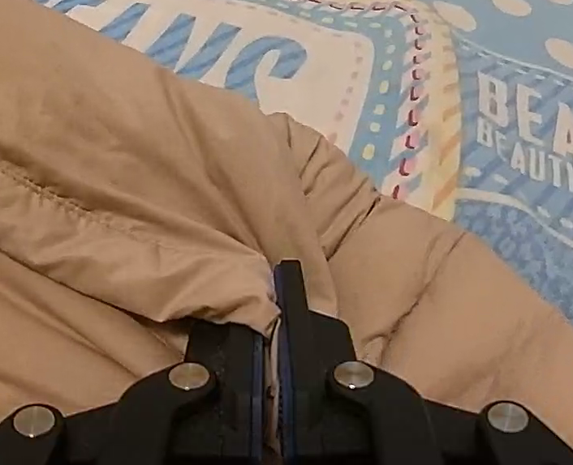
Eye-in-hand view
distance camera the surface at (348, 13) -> 247 millimetres
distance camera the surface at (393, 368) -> 118 millimetres
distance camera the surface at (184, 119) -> 124 millimetres
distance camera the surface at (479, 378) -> 114 millimetres
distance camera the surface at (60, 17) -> 130 millimetres
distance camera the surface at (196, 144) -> 124 millimetres
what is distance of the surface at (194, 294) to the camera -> 105 millimetres
